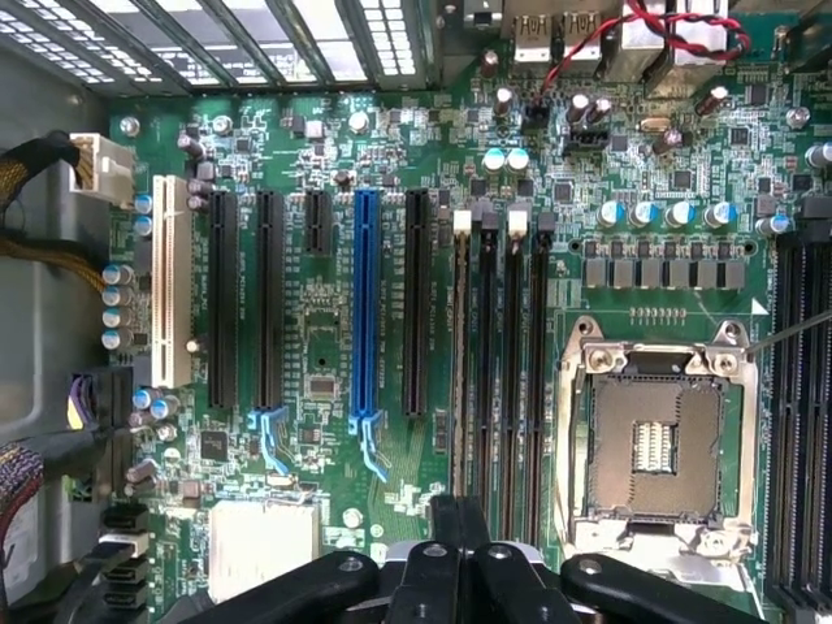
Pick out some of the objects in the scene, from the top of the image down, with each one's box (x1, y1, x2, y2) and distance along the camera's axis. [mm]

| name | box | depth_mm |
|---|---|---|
| cylindrical capacitor | [480, 49, 499, 78] | 196 |
| cylindrical capacitor | [694, 86, 729, 117] | 189 |
| cylindrical capacitor | [494, 87, 514, 116] | 194 |
| cylindrical capacitor | [566, 94, 590, 124] | 192 |
| cylindrical capacitor | [653, 129, 682, 155] | 190 |
| cylindrical capacitor | [177, 134, 205, 160] | 208 |
| cylindrical capacitor | [506, 148, 529, 174] | 198 |
| cylindrical capacitor | [482, 148, 506, 174] | 199 |
| white PCI slot | [151, 176, 192, 387] | 205 |
| black PCIe slot | [402, 188, 430, 417] | 202 |
| black PCIe slot | [255, 191, 285, 408] | 206 |
| black PCIe slot | [208, 191, 239, 408] | 209 |
| cylindrical capacitor | [664, 202, 694, 228] | 193 |
| cylindrical capacitor | [703, 202, 736, 229] | 192 |
| cylindrical capacitor | [628, 202, 658, 228] | 195 |
| cylindrical capacitor | [755, 214, 790, 237] | 190 |
| cylindrical capacitor | [101, 264, 134, 285] | 214 |
| cylindrical capacitor | [101, 286, 133, 307] | 213 |
| cylindrical capacitor | [103, 307, 133, 329] | 214 |
| cylindrical capacitor | [101, 328, 134, 351] | 215 |

